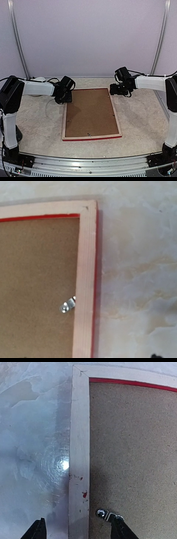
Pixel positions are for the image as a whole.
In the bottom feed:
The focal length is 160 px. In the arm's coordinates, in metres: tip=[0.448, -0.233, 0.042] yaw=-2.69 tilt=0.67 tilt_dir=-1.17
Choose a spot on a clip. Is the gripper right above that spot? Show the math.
Clip: at (108, 515)
Where the gripper would land: (77, 521)
Error right in the picture ≈ 0.025 m
Error up in the picture ≈ 0.001 m
Picture right, in the arm's axes = (cos(yaw), sin(yaw)) = (cos(-2.69), sin(-2.69)) = (-0.900, -0.436)
Picture up, in the arm's axes = (-sin(yaw), cos(yaw)) = (0.436, -0.900)
Move = error right × picture right + error up × picture up = 0.025 × (-0.900, -0.436) + 0.001 × (0.436, -0.900) = (-0.022, -0.012) m
New position = tip + move = (0.448, -0.233) + (-0.022, -0.012) = (0.426, -0.245) m
Distance to move = √((-0.022)² + (-0.012)²) = 0.025 m
Lined up (within 0.02 m)? 0.025 ≥ 0.02, so no
